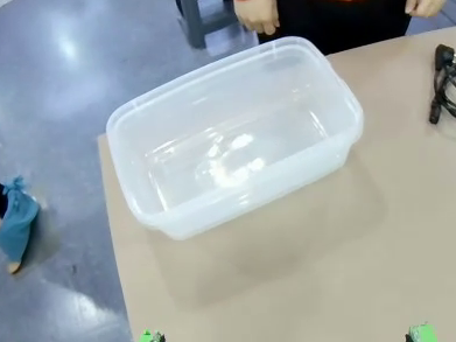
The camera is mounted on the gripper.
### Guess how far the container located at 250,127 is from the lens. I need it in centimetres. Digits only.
67.0

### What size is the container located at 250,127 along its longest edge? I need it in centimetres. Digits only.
33.3

